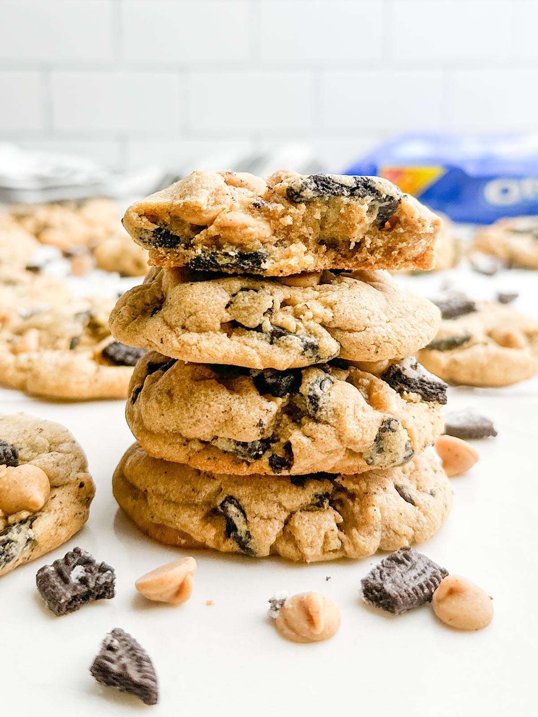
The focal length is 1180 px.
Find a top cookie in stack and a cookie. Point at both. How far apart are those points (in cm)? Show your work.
Top cookie in stack: pixel (283, 224), depth ≈ 24.1 cm
Cookie: pixel (283, 507), depth ≈ 25.3 cm
Offset across the image ≈ 5.9 cm
Depth offset = 25.3 - 24.1 = 1.2 cm
Distance = √(offset across the image² + depth offset²) = √(5.9² + 1.2²) = 6.0 cm
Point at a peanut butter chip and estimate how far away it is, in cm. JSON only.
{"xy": [462, 604], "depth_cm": 23.1}
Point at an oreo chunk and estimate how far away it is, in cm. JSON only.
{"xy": [345, 190], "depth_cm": 24.1}
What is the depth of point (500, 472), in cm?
29.4
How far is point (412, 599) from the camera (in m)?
0.23
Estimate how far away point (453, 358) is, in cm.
36.7
